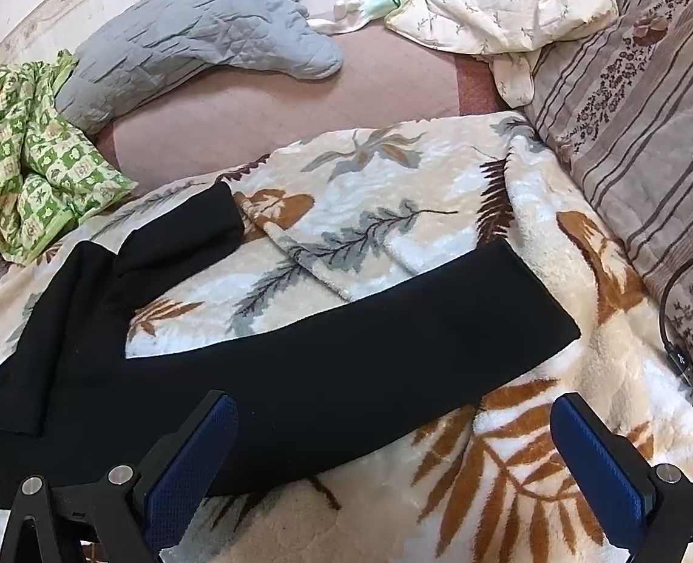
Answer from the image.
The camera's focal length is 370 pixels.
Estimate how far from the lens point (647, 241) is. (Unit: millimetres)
Around 221 millimetres.
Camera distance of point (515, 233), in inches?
I'd say 9.7 inches.
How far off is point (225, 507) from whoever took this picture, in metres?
Approximately 0.178 metres.
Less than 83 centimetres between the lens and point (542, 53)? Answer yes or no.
Yes
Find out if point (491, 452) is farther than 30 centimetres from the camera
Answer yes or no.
No
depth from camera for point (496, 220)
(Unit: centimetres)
29.8 centimetres.
